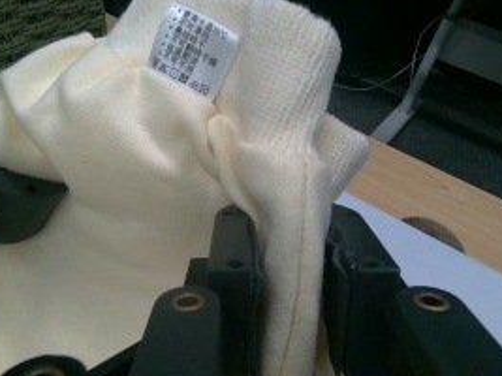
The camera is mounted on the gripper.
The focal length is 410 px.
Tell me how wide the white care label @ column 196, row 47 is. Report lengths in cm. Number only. 1.8
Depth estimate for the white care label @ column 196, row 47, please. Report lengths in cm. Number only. 8.8
